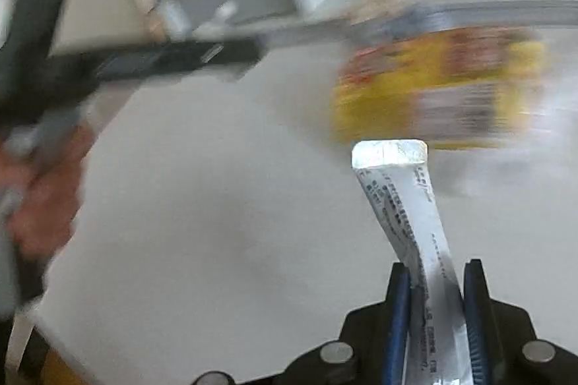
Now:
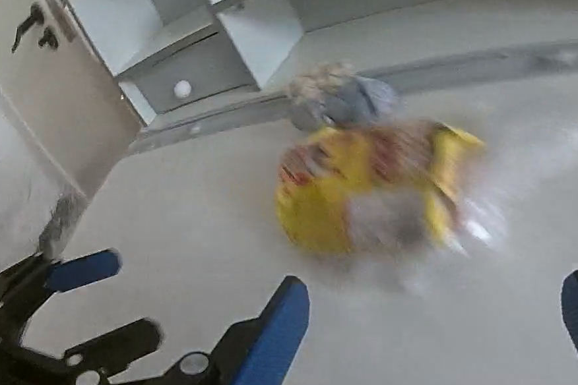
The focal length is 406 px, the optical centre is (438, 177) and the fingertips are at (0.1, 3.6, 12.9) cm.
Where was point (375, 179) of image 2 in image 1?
[447, 73]
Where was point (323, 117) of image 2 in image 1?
[385, 34]
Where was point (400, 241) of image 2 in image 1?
[467, 132]
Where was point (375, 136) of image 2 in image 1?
[450, 36]
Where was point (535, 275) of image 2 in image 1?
out of view
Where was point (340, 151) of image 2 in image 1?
[411, 50]
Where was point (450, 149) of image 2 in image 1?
[528, 49]
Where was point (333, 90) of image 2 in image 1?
[396, 12]
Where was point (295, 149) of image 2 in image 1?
[357, 56]
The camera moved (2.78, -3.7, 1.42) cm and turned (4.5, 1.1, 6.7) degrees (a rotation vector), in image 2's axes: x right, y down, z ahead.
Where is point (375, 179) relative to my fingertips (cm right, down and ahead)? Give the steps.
In image 1: (447, 73)
Lens distortion: small
Corrected for the turn = (447, 73) rotated by (-4.5, -1.1, -6.7) degrees = (429, 106)
Shift in y = 106 - 179 = -73 px
Pixels from centre = 106 - 177 = -71 px
Depth = (focal length * move down - pixels from centre * move ahead) / shift = (406 * (-3.7) - (-71) * 1.42) / (-73) = (-1502.2 - (-100.82)) / (-73) = -1401.38 / (-73) = 19.2 cm
Right of the camera = (x - centre x) * depth / focal length = (375 - 438) * 19.2 / 406 = -3.0 cm
Down from the camera = (y - centre y) * depth / focal length = (179 - 177) * 19.2 / 406 = 0.1 cm
From the fingertips = (right, down, depth) - fingertips = (-3.0, 0.1, 19.2) - (0.1, 3.6, 12.9) = (-3.1, -3.5, 6.3) cm
Between the fingers? no
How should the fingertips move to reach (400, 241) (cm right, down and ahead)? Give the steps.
In image 1: (467, 132)
Lens distortion: small
Corrected for the turn = (467, 132) rotated by (-4.5, -1.1, -6.7) degrees = (455, 161)
Shift in y = 161 - 241 = -80 px
Pixels from centre = 161 - 177 = -16 px
Depth = (focal length * move down - pixels from centre * move ahead) / shift = (406 * (-3.7) - (-16) * 1.42) / (-80) = (-1502.2 - (-22.72)) / (-80) = -1479.48 / (-80) = 18.5 cm
Right of the camera = (x - centre x) * depth / focal length = (400 - 438) * 18.5 / 406 = -1.7 cm
Down from the camera = (y - centre y) * depth / focal length = (241 - 177) * 18.5 / 406 = 2.9 cm
From the fingertips = (right, down, depth) - fingertips = (-1.7, 2.9, 18.5) - (0.1, 3.6, 12.9) = (-1.8, -0.7, 5.6) cm
Between the fingers? no
